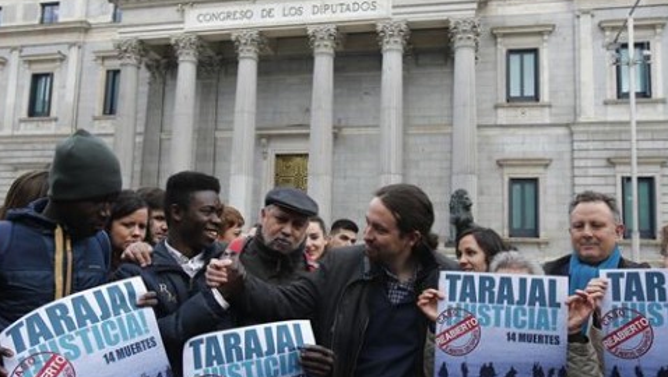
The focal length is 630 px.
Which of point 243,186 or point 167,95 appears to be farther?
point 167,95

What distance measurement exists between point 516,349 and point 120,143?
25664mm

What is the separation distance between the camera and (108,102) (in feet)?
103

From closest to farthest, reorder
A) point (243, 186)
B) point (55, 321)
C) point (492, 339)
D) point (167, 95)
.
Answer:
point (55, 321)
point (492, 339)
point (243, 186)
point (167, 95)

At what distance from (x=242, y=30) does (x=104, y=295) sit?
24.2 m

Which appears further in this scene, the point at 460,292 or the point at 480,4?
the point at 480,4

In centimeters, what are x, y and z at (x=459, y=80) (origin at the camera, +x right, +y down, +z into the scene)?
(469, -405, 2385)

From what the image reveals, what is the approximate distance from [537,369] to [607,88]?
24301 millimetres

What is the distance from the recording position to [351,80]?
2797 cm

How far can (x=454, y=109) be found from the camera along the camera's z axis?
23981mm

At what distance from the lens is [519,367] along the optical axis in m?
3.36

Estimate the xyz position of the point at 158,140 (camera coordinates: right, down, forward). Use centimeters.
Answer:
(-819, -225, 2962)

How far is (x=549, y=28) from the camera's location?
2586cm

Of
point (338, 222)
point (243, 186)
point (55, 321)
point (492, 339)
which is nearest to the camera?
point (55, 321)

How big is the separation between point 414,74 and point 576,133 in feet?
23.2

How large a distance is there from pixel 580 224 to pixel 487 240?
3.28ft

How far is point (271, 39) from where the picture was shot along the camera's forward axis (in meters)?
27.8

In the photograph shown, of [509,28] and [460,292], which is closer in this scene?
[460,292]

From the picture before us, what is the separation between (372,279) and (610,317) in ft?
4.24

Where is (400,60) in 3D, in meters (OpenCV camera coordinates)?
(2.54, -4.90, 24.40)

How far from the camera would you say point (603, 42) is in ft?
83.4

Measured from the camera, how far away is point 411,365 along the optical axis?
3534 mm

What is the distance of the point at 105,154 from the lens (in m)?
3.16
